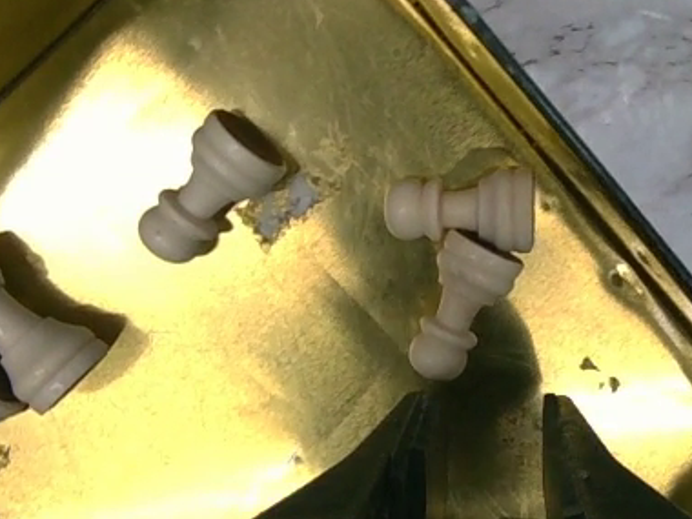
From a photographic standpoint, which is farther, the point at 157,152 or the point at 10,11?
the point at 157,152

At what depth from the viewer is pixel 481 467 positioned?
0.538 feet

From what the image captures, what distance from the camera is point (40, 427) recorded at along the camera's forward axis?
0.169 metres

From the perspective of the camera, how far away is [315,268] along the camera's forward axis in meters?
0.160

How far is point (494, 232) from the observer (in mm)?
141

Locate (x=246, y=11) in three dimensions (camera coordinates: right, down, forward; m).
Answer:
(-0.017, -0.045, 0.154)

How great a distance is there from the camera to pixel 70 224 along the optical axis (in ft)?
0.533

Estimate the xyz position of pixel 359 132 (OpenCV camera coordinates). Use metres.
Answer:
(0.003, -0.024, 0.156)

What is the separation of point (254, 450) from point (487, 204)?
0.070 meters

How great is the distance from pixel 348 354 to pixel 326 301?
12mm

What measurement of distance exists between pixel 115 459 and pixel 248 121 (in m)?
0.073

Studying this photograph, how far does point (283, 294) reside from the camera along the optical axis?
162 mm

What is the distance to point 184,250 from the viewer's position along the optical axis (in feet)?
0.500

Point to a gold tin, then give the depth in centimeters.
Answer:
(618, 263), 15.5 centimeters

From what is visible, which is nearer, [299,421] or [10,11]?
[10,11]

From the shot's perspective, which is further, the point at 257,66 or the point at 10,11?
the point at 257,66

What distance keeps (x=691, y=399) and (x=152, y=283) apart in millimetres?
113

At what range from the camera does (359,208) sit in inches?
6.22
